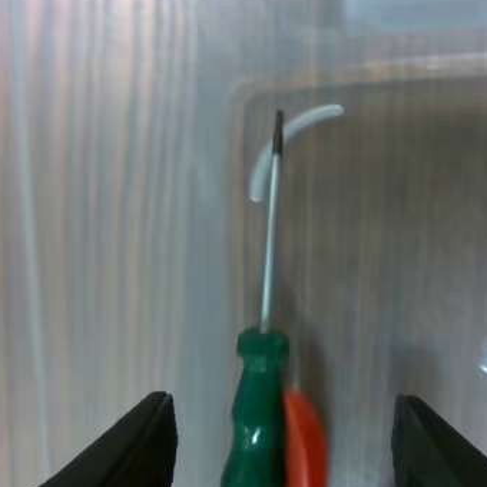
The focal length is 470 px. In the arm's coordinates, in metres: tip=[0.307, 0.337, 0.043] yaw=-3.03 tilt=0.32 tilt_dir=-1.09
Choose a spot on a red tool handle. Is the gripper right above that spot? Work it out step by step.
Red tool handle: pixel (304, 456)
Where the gripper would land: (305, 334)
Gap right in the picture ~ 0.002 m
Gap up in the picture ~ -0.031 m
Picture right, in the arm's axes = (cos(yaw), sin(yaw)) = (cos(-3.03), sin(-3.03)) = (-0.994, -0.111)
Picture up, in the arm's axes = (-sin(yaw), cos(yaw)) = (0.111, -0.994)
Move = gap right * picture right + gap up * picture up = 0.002 * (-0.994, -0.111) + (-0.031) * (0.111, -0.994) = (-0.005, 0.031) m
Target = tip + move = (0.307, 0.337) + (-0.005, 0.031) = (0.302, 0.368) m
Length of the move = sqrt((-0.005)**2 + 0.031**2) = 0.031 m
Lined up (within 0.02 m)? 0.031 >= 0.02, so no
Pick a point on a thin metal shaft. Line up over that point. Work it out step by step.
Thin metal shaft: pixel (271, 248)
Where the gripper would land: (305, 334)
Gap right in the picture ~ -0.011 m
Gap up in the picture ~ 0.026 m
Picture right, in the arm's axes = (cos(yaw), sin(yaw)) = (cos(-3.03), sin(-3.03)) = (-0.994, -0.111)
Picture up, in the arm's axes = (-sin(yaw), cos(yaw)) = (0.111, -0.994)
Move = gap right * picture right + gap up * picture up = -0.011 * (-0.994, -0.111) + 0.026 * (0.111, -0.994) = (0.014, -0.025) m
Target = tip + move = (0.307, 0.337) + (0.014, -0.025) = (0.321, 0.312) m
Length of the move = sqrt(0.014**2 + (-0.025)**2) = 0.029 m
Lined up to begin with (within 0.02 m)? 0.029 >= 0.02, so no
